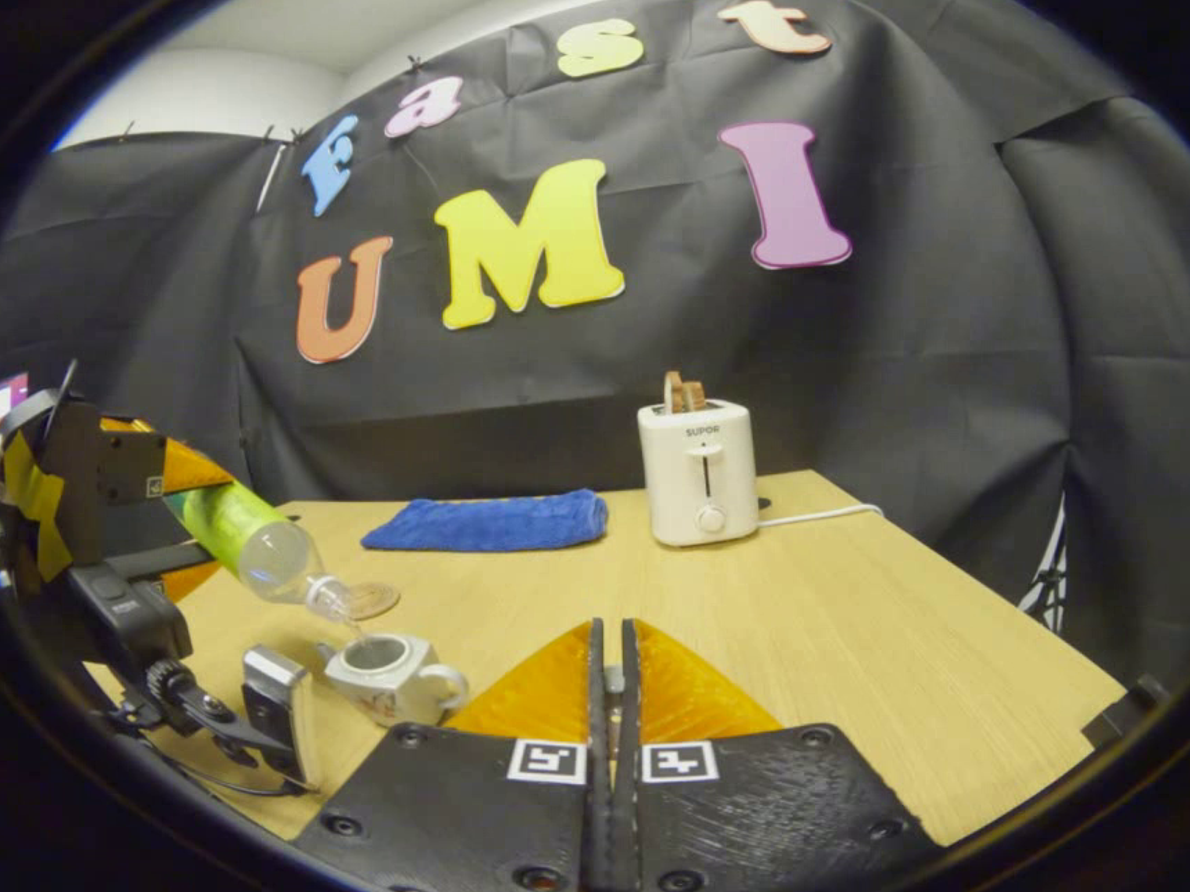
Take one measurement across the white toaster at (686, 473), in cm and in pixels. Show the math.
Actual size: about 12.0 cm
Opposite edges: (645, 478), (754, 466)
Size in the image = sqrt((754 - 645)^2 + (478 - 466)^2) = 110 px
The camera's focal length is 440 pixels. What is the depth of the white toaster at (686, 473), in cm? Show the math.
Depth = focal length * actual size / size in the image = 440 * 12.0 / 110 = 48.0 cm
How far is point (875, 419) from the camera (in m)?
0.601
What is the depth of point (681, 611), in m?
0.331
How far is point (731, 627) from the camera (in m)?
0.294
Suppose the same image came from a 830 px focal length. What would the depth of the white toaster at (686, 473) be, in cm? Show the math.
Depth = focal length * actual size / size in the image = 830 * 12.0 / 110 = 90.5 cm
